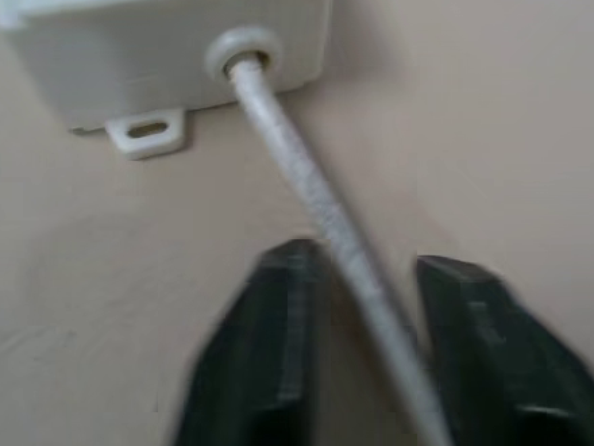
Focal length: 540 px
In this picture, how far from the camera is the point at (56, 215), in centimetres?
roughly 12.1 cm
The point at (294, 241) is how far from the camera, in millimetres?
roughly 91 mm
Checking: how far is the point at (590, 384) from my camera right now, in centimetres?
roughly 6.7 cm
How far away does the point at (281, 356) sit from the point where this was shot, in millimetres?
roughly 66 mm
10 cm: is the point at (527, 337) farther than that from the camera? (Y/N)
N
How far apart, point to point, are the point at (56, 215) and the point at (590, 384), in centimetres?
roughly 10.9 cm
